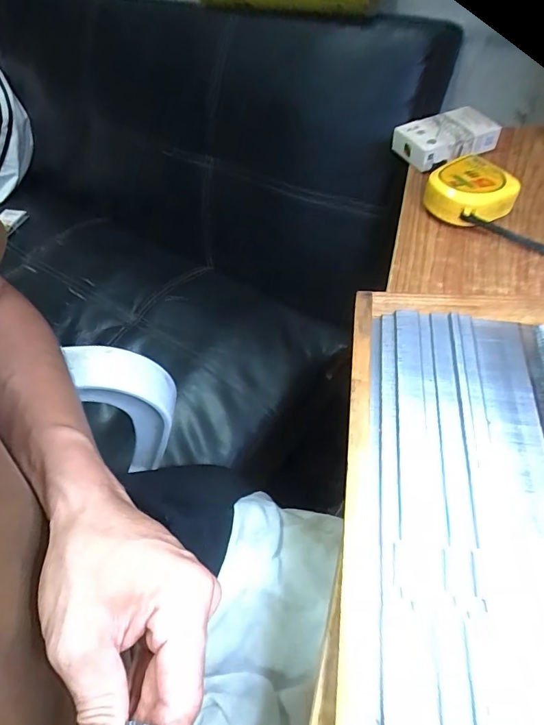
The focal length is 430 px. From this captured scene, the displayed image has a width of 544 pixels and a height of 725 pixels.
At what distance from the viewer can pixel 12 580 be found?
0.737 ft

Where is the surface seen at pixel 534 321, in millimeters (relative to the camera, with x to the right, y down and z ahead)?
(183, -29, 300)

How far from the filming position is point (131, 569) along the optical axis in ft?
0.68

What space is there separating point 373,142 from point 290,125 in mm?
233

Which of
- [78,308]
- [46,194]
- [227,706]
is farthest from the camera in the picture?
[46,194]

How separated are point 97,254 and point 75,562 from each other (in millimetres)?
961

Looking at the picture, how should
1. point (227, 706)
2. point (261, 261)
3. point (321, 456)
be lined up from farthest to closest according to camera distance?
1. point (261, 261)
2. point (321, 456)
3. point (227, 706)

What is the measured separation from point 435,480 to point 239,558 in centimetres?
23.2

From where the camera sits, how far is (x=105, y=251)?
1041 mm

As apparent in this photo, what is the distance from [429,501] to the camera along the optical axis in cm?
23.6

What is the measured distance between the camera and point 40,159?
1.21m

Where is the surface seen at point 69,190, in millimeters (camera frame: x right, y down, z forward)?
(-561, -477, 1185)

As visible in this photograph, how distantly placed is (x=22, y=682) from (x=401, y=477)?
0.757 feet

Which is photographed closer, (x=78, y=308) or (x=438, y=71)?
(x=438, y=71)

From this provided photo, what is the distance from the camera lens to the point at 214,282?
881 mm

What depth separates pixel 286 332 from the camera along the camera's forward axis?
806 mm

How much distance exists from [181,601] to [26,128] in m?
1.39

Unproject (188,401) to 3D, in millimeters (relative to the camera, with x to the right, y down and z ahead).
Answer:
(-141, 66, 721)

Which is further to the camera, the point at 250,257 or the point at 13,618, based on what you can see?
the point at 250,257

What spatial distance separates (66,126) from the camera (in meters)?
1.12

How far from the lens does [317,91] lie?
72.4 cm

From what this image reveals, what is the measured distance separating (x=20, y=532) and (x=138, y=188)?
980 mm
